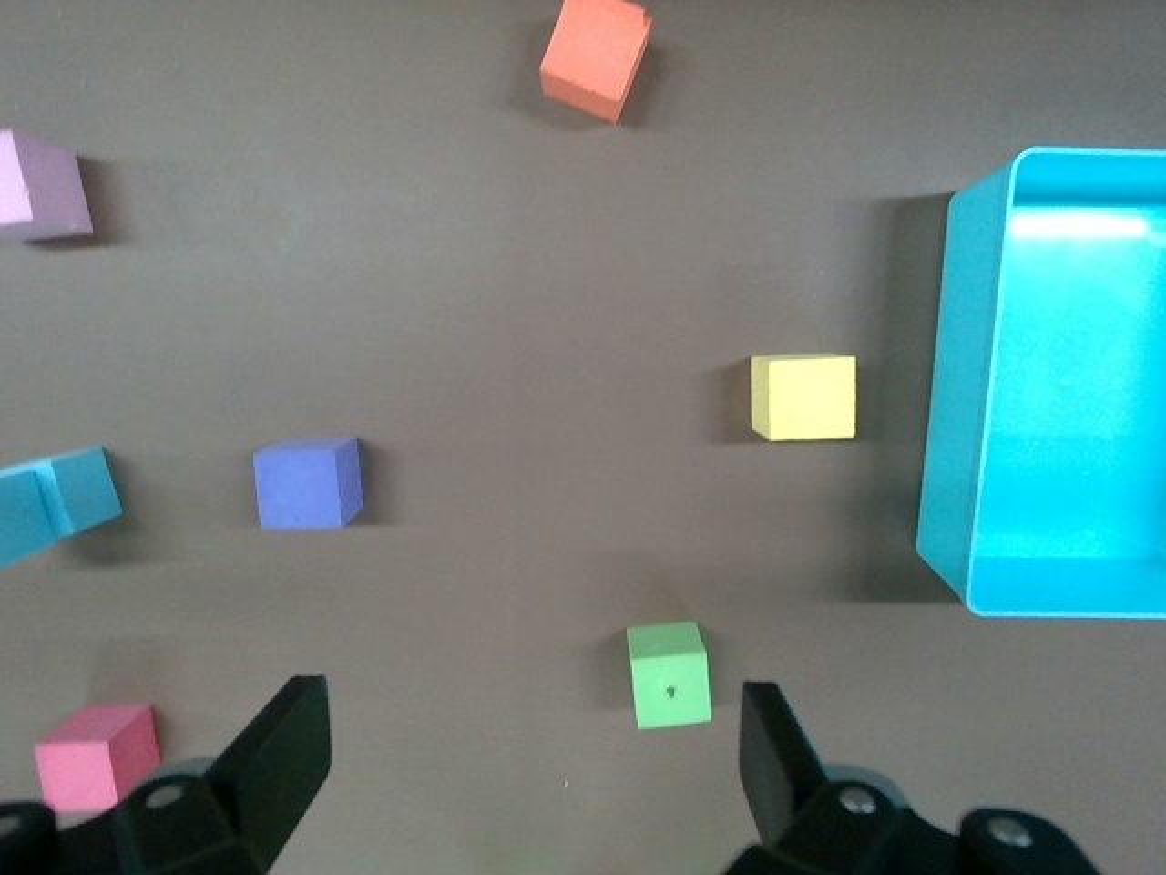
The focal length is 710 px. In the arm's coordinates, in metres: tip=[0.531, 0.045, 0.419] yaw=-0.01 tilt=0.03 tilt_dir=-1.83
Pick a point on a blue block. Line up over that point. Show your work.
Blue block: at (310, 487)
Going straight down, the gripper lands at: (573, 439)
Error right in the picture ≈ -0.196 m
Error up in the picture ≈ -0.024 m
Picture right, in the arm's axes = (cos(yaw), sin(yaw)) = (cos(-0.01), sin(-0.01)) = (1.000, -0.010)
Picture up, in the arm's axes = (-sin(yaw), cos(yaw)) = (0.010, 1.000)
Move = error right · picture right + error up · picture up = -0.196 · (1.000, -0.010) + (-0.024) · (0.010, 1.000) = (-0.196, -0.022) m
Target = tip + move = (0.531, 0.045) + (-0.196, -0.022) = (0.335, 0.023) m
Length of the move = √((-0.196)² + (-0.022)²) = 0.197 m
Lined up already (within 0.02 m)? 0.197 ≥ 0.02, so no
